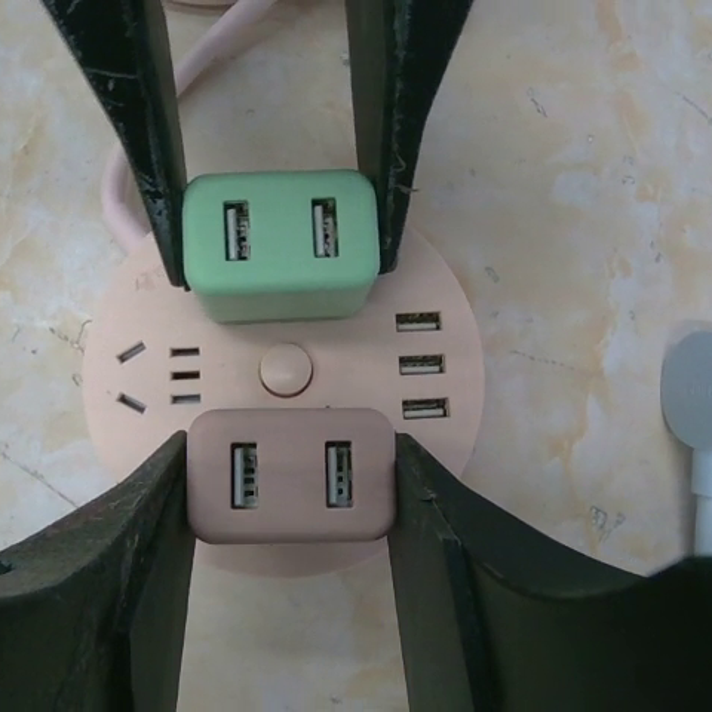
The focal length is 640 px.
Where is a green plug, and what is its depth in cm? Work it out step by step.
Location: (282, 258)
Edges: (184, 250), (377, 243)
Size in pixels = √((377 − 184)² + (250 − 243)²) = 193 px
Actual size ≈ 3.9 cm
Depth = focal length × actual size / size in pixels = 640 × 3.9 / 193 = 12.9 cm
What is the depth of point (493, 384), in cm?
20.8
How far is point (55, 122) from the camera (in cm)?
20.8
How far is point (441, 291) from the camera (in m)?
0.179
